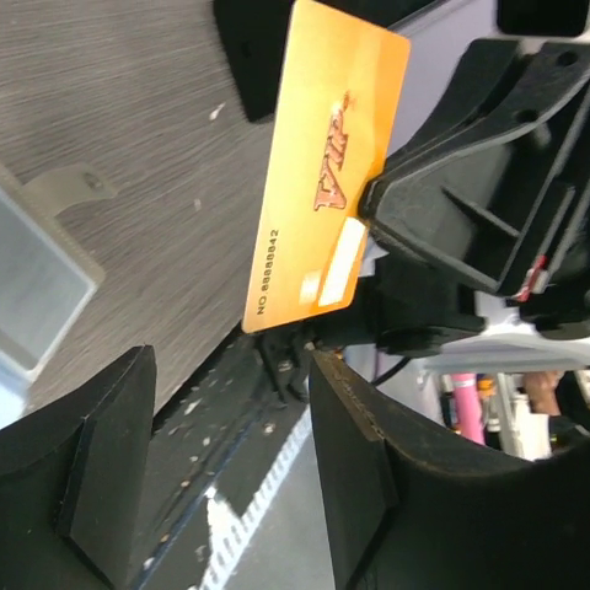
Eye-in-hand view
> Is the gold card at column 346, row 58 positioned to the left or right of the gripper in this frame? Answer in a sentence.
Aligning the TCP with the gold card at column 346, row 58 requires a shift to the right.
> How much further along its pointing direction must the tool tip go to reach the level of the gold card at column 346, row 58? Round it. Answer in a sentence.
The axial distance from the jaws to the gold card at column 346, row 58 is 5 centimeters.
